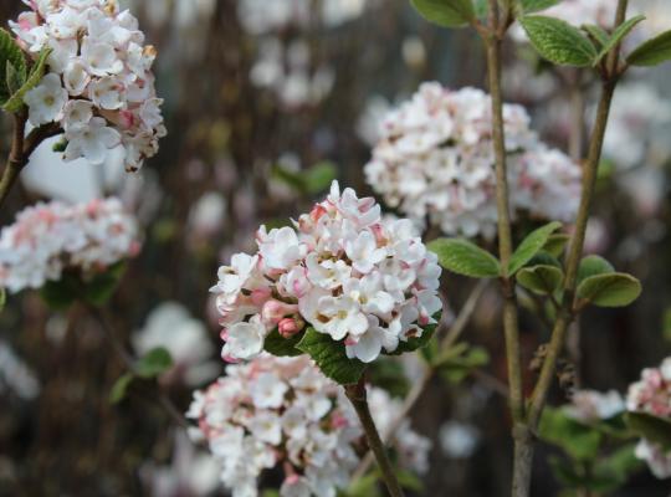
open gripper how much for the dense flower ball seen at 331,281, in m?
That'd be about 0.061 metres.
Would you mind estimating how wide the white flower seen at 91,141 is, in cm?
About 1.6 centimetres across.
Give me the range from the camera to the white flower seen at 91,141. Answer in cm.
Estimated at 42.6 centimetres.
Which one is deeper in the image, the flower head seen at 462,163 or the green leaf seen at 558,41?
It would be the flower head.
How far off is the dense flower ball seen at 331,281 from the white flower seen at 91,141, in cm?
roughly 8.7 centimetres
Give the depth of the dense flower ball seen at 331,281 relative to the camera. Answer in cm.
That's 39.4 centimetres.
